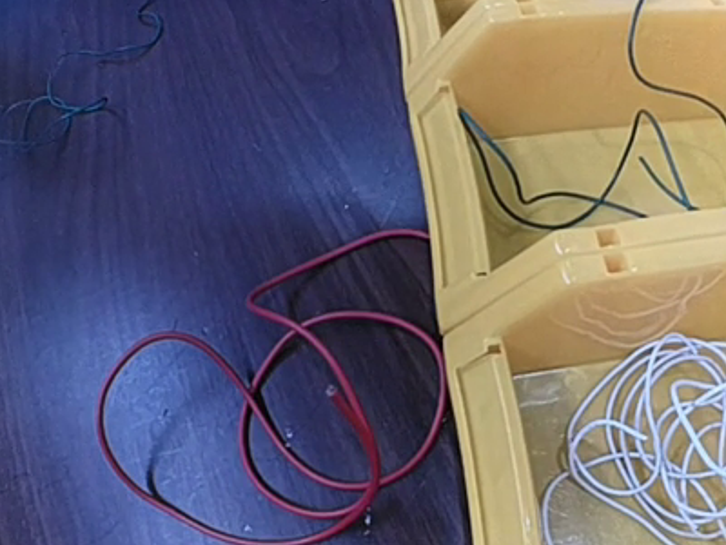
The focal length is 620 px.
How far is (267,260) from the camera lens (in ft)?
0.957

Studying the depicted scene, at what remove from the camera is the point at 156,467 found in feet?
0.827

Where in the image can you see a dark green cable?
(598,200)

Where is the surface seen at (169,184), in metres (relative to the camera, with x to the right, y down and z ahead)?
(-0.107, -0.048, 0.326)

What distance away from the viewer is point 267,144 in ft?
1.072

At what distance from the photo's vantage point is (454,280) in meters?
0.228

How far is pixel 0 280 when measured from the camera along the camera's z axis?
0.320 m

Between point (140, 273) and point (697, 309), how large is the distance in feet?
0.839

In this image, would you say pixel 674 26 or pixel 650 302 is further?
pixel 674 26

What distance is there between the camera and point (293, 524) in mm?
231

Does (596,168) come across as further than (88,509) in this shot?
Yes

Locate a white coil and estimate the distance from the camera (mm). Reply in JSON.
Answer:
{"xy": [712, 442], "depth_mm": 209}

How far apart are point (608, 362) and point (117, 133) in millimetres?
306

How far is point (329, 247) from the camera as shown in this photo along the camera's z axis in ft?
0.947

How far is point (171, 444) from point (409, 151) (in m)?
0.181

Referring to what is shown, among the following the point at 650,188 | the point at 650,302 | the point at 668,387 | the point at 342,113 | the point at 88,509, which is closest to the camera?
the point at 650,302

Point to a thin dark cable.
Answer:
[49,106]

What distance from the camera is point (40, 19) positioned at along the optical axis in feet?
1.477

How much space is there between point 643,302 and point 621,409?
5.8cm

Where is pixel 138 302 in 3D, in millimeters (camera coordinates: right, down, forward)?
(-112, 15, 294)
